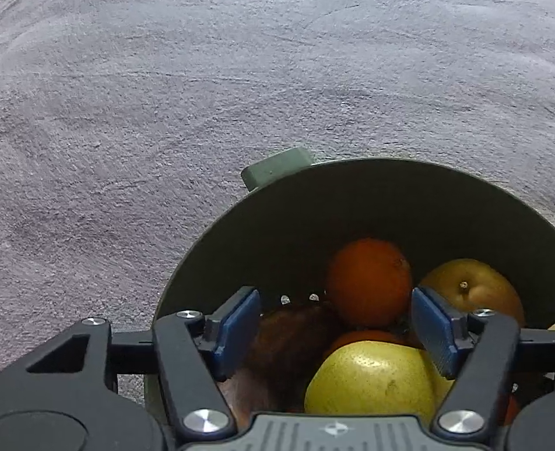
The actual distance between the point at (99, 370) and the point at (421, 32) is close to 44.3 cm.
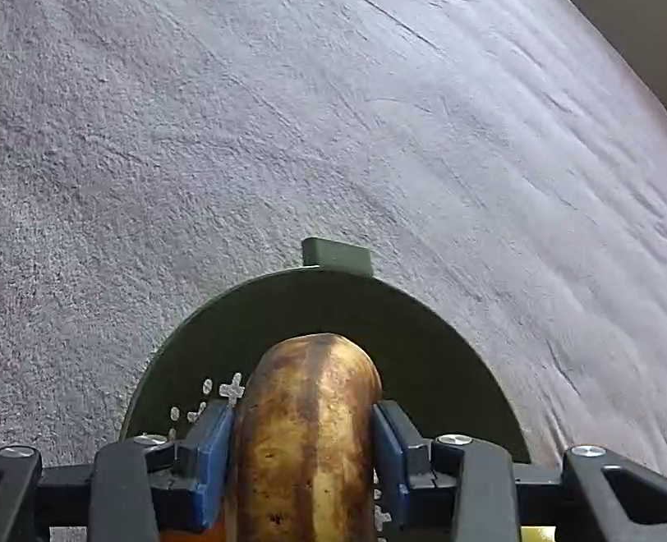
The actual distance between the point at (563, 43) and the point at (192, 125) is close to 93.7 cm.
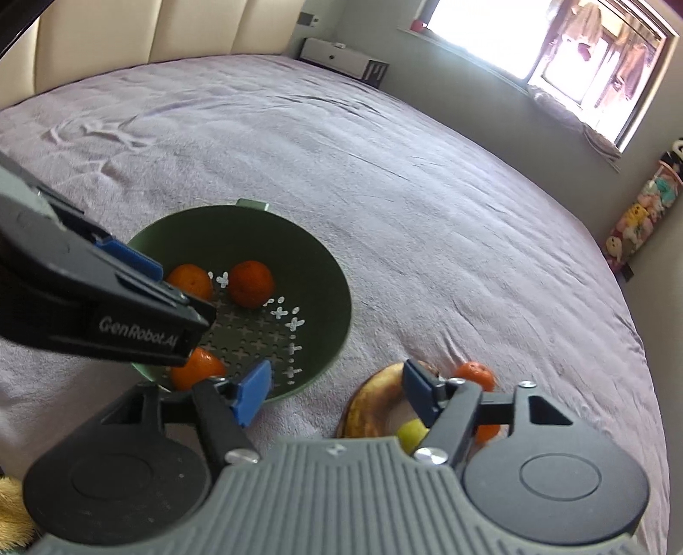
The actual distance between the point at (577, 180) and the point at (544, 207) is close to 118.0 cm.
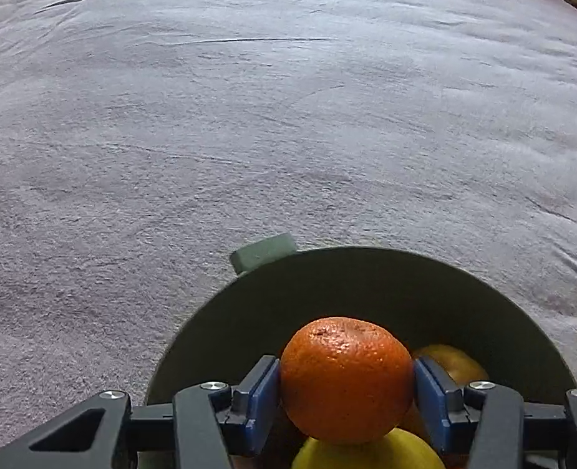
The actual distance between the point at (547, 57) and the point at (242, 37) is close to 53.9 cm.
